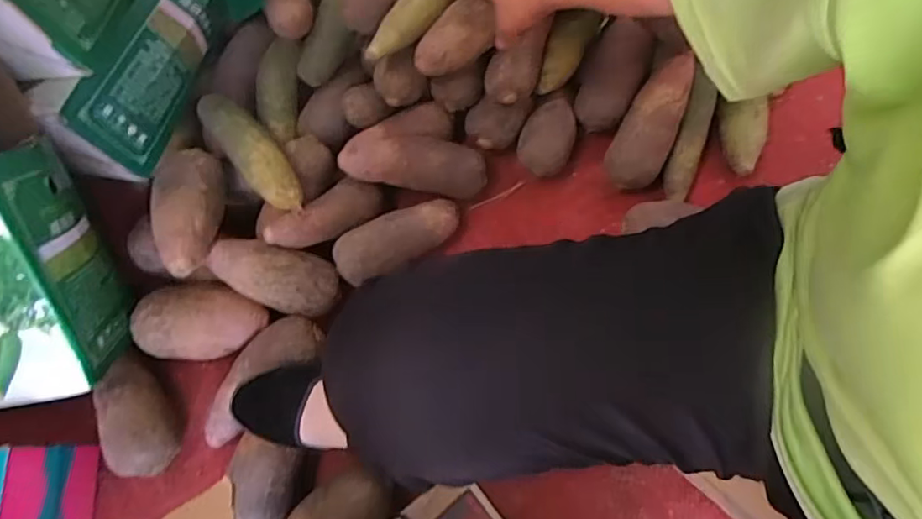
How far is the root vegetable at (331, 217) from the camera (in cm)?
68.3
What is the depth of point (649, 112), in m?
0.678
